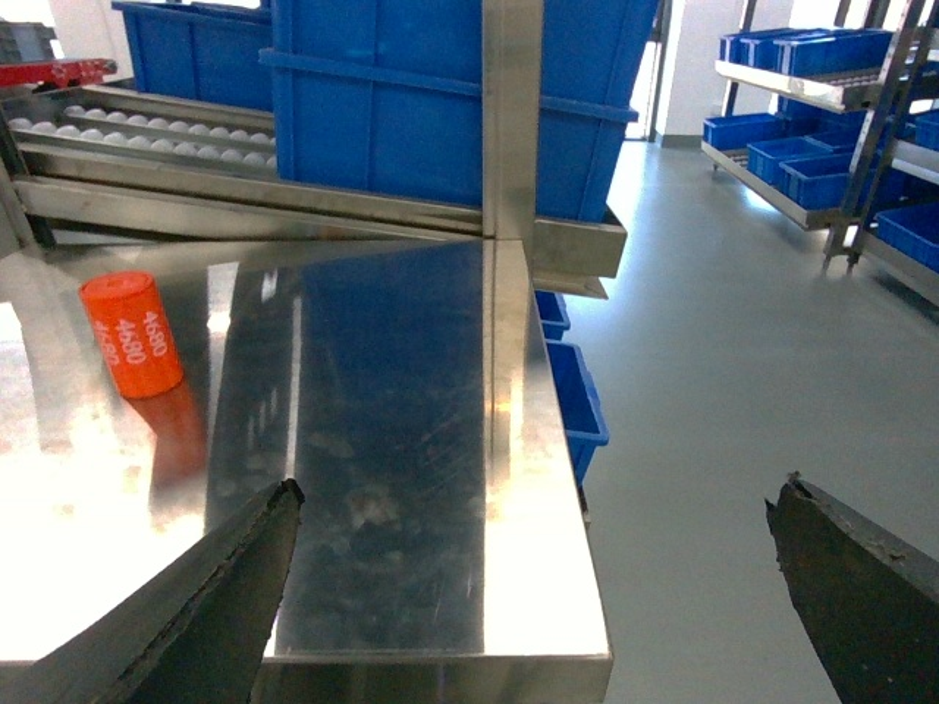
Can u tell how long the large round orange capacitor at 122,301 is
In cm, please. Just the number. 9.3
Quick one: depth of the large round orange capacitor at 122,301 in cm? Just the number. 40.0
